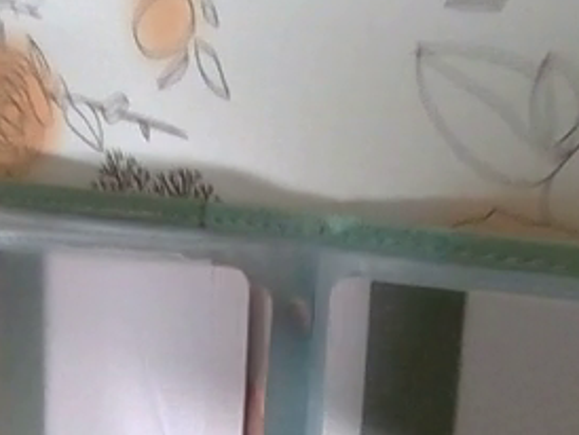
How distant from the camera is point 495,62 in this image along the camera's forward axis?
0.12m

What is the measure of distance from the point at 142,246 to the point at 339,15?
47mm

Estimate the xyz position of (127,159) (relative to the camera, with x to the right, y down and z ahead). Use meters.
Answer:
(-0.029, -0.010, 0.149)

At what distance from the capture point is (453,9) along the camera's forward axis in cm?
12.3

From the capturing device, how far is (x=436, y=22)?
0.12 metres

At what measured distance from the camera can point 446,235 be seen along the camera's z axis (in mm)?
124

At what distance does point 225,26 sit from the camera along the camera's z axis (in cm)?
14.0

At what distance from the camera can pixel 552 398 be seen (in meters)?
0.11

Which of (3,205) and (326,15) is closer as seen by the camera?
(326,15)

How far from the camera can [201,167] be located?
0.14m

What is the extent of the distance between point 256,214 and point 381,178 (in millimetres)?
22

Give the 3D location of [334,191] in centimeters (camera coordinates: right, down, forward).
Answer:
(0.7, -0.4, 13.1)

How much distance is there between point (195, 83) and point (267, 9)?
0.056ft

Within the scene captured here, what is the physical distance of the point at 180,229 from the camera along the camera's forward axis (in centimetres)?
14.0

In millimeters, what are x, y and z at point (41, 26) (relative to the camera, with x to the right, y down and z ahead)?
(-48, -37, 158)

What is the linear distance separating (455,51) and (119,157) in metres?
0.06

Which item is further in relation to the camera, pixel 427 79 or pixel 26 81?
pixel 26 81

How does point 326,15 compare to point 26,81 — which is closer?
point 326,15

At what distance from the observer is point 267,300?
0.12 meters

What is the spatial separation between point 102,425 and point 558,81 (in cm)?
8.6
